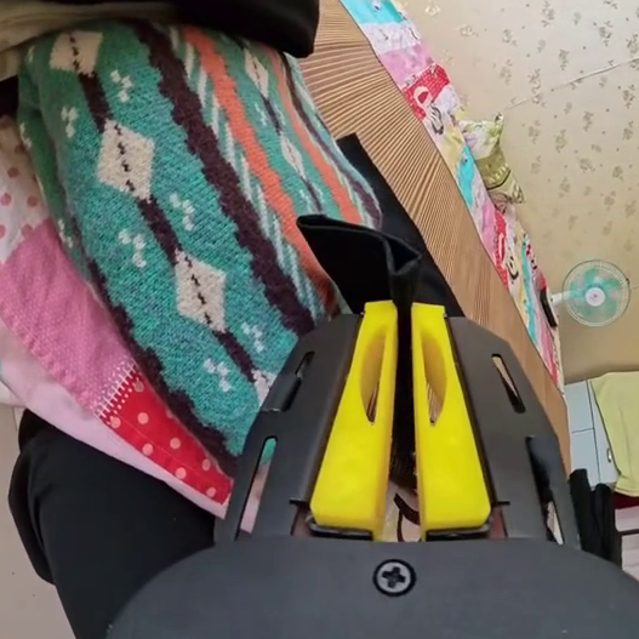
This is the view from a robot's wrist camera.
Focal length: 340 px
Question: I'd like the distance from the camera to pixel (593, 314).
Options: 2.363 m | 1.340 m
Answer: 1.340 m

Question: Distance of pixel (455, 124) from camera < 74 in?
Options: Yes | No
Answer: Yes

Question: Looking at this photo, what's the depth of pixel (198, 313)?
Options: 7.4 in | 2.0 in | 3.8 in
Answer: 7.4 in

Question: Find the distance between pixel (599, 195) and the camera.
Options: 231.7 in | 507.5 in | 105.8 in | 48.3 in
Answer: 48.3 in

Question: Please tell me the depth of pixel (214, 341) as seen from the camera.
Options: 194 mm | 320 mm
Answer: 194 mm

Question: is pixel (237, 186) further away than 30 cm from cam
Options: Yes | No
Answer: No

